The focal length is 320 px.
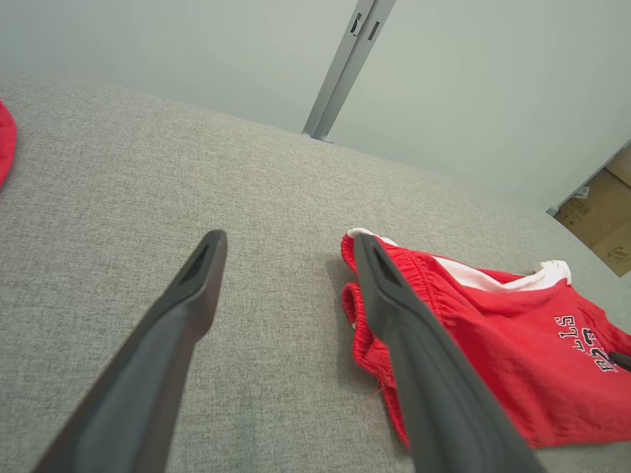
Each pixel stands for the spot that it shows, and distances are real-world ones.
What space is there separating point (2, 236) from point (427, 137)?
2.706 ft

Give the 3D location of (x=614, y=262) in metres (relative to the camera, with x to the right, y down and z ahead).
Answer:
(1.020, 0.088, 1.170)

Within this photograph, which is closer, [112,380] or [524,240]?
[112,380]

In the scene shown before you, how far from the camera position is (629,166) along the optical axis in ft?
3.300

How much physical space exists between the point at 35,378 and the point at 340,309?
0.163m

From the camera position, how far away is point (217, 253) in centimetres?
9.6

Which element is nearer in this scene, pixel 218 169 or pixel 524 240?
pixel 218 169

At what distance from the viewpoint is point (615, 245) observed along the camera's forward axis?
1.098m

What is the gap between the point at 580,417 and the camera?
22.0cm

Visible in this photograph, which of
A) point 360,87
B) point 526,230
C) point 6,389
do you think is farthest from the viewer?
point 360,87

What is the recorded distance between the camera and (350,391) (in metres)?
0.181

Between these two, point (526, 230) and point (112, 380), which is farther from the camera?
point (526, 230)

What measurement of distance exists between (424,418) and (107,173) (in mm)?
228

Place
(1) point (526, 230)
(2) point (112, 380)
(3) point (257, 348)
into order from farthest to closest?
(1) point (526, 230), (3) point (257, 348), (2) point (112, 380)

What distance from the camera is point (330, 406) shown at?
0.560 feet

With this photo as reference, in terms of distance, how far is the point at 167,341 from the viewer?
68 mm

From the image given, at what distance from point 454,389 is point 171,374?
0.189 feet

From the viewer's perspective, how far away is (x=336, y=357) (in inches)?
7.50

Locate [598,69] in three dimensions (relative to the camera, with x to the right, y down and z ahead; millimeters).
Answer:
(665, -394, 780)

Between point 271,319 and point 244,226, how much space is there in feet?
0.240

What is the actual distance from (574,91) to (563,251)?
56.6 centimetres

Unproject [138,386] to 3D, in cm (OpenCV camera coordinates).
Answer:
(-3.4, 2.9, 5.9)

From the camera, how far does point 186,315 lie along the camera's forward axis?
0.247ft
